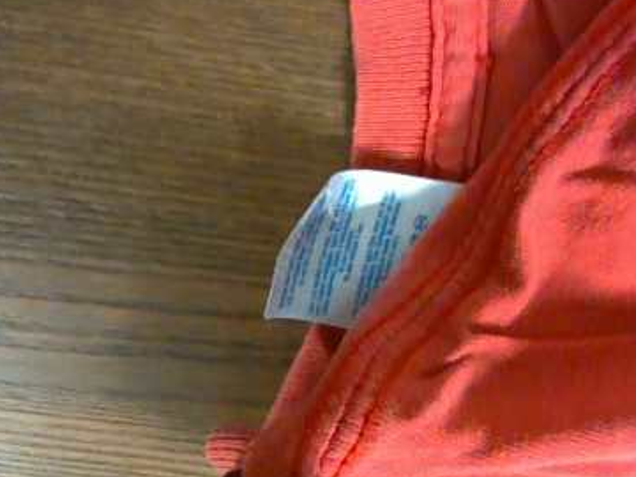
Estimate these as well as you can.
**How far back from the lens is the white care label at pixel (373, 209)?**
around 117 mm

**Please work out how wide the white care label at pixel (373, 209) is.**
around 22 mm

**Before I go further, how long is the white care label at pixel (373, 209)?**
around 37 mm

